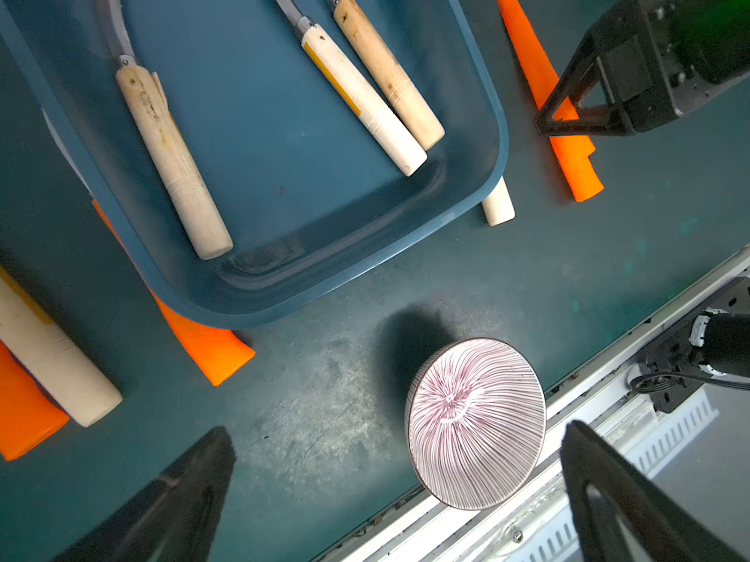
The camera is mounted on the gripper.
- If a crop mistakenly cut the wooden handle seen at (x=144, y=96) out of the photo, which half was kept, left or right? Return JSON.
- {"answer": "right"}
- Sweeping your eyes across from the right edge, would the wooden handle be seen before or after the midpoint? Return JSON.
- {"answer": "after"}
